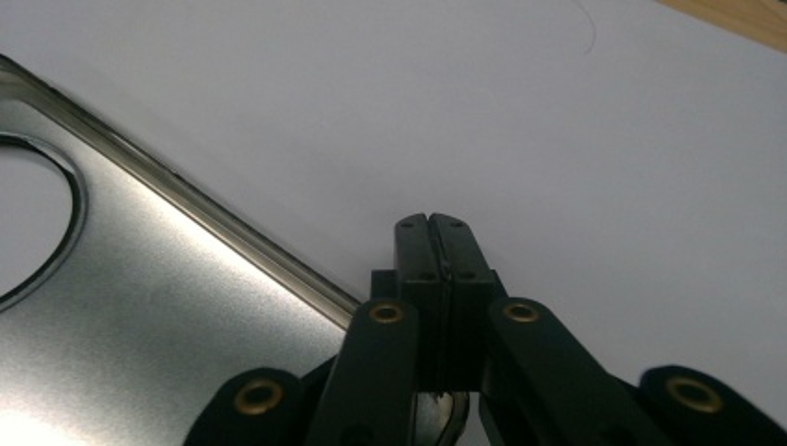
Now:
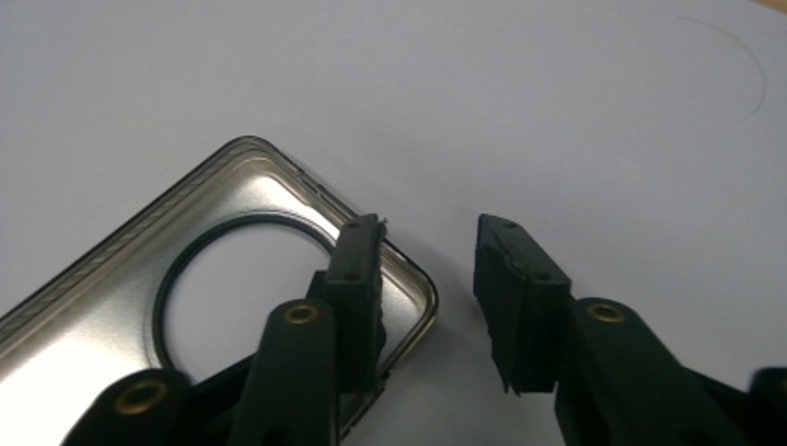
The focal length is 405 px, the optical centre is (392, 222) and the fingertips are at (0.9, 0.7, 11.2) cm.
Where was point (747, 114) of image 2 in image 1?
[581, 53]
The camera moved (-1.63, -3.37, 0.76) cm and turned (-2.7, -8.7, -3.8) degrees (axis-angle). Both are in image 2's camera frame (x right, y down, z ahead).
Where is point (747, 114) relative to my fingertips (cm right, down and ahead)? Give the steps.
Same point in image 1: (581, 53)
Lens distortion: small
Without the rotation = (581, 53) rotated by (2.7, 8.7, 3.8) degrees = (681, 30)
Shift in y = 30 − 114 = -84 px
Pixels from centre = 30 − 222 = -192 px
Depth = (focal length × move down − pixels from centre × move ahead) ÷ shift = (405 × (-3.37) − (-192) × 0.76) ÷ (-84) = (-1364.85 − (-145.92)) ÷ (-84) = -1218.93 ÷ (-84) = 14.5 cm
Right of the camera = (x − centre x) × depth ÷ focal length = (747 − 392) × 14.5 ÷ 405 = 12.7 cm
Down from the camera = (y − centre y) × depth ÷ focal length = (114 − 222) × 14.5 ÷ 405 = -3.9 cm
Offset = (right, down, depth) − fingertips = (12.7, -3.9, 14.5) − (0.9, 0.7, 11.2) = (11.8, -4.6, 3.3) cm
Between the fingers? no
